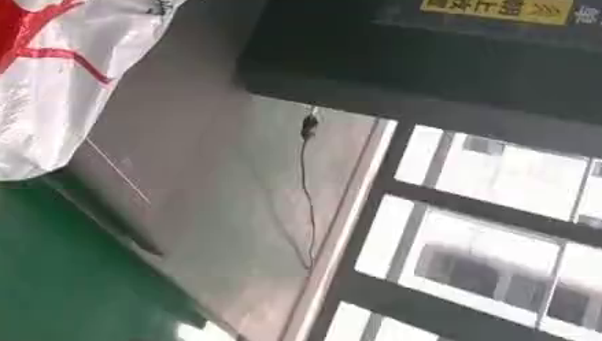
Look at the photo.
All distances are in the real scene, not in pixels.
The straight-line distance between the spot at column 265, row 60 and the spot at column 206, row 30 is 0.06 meters.
From the lens, the spot at column 359, row 245 is about 3.27 meters away.
Of the spot at column 206, row 30 and the spot at column 383, row 282, the one with the larger depth is the spot at column 383, row 282.
In this image, the depth of the spot at column 265, row 60 is roughly 0.46 meters.
The spot at column 381, row 237 and the spot at column 446, row 291 sit about 0.45 meters from each other.
The distance from the spot at column 383, row 282 to the spot at column 361, row 264 is 0.16 meters.
From where the picture was taken, the spot at column 381, row 237 is about 3.32 meters away.
